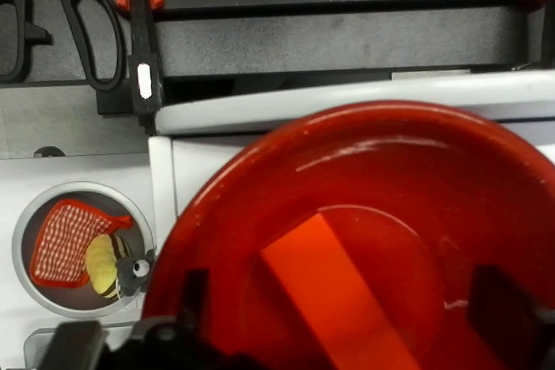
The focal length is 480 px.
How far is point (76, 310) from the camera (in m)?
0.57
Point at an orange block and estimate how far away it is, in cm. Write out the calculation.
Pixel: (307, 259)
Edge pixels: (315, 336), (374, 297)
Span in pixels = sqrt((374 - 315)^2 + (336 - 297)^2) = 71 px
True span: about 2.8 cm
Depth = focal length * true span / span in pixels = 480 * 2.8 / 71 = 18.9 cm
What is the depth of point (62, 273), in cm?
57.6
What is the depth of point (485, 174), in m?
0.17
